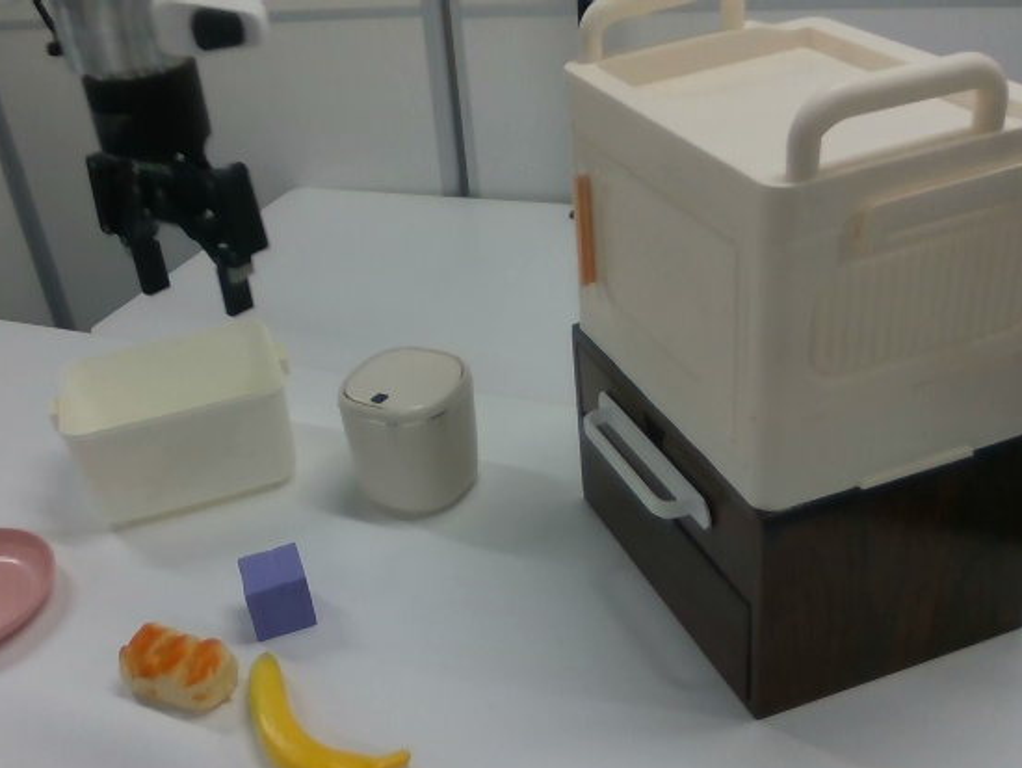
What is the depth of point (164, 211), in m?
0.774
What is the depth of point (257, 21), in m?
0.701
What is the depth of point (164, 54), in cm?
69.9
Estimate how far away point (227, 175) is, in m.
0.727
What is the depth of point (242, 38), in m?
0.705
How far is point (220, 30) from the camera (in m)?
0.700
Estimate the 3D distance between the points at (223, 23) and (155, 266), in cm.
20.3
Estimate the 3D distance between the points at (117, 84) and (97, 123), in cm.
3.1
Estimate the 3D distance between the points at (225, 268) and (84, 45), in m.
0.163
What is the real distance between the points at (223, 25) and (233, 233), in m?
0.128
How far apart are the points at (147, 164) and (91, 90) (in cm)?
6.0
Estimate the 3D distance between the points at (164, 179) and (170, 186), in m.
0.008
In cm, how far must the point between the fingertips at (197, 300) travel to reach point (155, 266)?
4.7
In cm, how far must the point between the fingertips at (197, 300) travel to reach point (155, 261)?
4.9
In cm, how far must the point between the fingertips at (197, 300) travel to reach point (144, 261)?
5.1
